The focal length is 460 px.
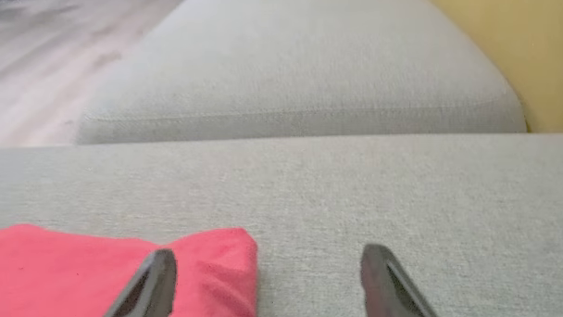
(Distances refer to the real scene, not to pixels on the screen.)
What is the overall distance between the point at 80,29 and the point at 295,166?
256.5 cm

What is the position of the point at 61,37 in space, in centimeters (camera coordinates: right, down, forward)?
(-112.0, -61.1, 237.4)

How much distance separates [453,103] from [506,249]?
321mm

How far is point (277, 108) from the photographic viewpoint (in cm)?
53.0

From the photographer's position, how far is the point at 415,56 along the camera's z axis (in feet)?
1.932

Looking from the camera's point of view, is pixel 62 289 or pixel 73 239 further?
pixel 73 239

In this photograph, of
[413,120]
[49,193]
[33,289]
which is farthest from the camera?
[413,120]

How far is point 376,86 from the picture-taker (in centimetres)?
54.0

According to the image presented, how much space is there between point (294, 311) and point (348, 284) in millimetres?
31

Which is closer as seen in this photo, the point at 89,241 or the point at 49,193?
the point at 89,241

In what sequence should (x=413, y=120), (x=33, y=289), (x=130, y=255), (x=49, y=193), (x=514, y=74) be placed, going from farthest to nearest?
(x=514, y=74) > (x=413, y=120) > (x=49, y=193) > (x=130, y=255) > (x=33, y=289)

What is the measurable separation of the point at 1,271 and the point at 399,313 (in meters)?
0.159

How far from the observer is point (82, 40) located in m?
2.308

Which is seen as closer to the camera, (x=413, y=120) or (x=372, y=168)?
(x=372, y=168)

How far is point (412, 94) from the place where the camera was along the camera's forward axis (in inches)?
20.89

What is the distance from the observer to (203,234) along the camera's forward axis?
209 millimetres

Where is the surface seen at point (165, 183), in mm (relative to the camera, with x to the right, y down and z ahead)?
(-80, 17, 311)

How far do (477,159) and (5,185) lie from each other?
0.338 m

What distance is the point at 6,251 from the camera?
0.591ft

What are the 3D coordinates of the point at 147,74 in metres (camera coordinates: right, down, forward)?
(-0.174, -0.107, 0.604)

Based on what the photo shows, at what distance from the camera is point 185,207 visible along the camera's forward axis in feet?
0.905

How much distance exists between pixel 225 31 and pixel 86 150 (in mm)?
375

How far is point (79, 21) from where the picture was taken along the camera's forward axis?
8.872ft
